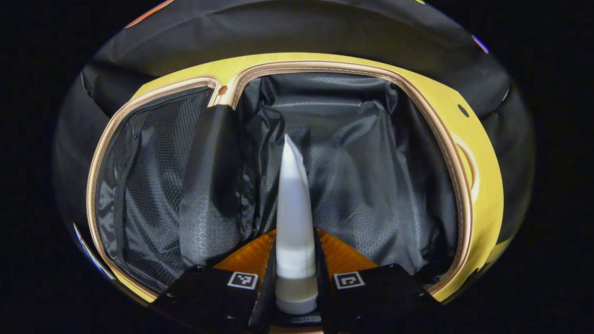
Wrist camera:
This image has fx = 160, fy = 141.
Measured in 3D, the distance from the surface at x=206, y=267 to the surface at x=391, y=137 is 245 mm.
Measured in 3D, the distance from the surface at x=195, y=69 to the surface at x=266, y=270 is 429 mm.
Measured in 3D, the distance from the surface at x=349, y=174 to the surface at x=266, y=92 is 146 mm.
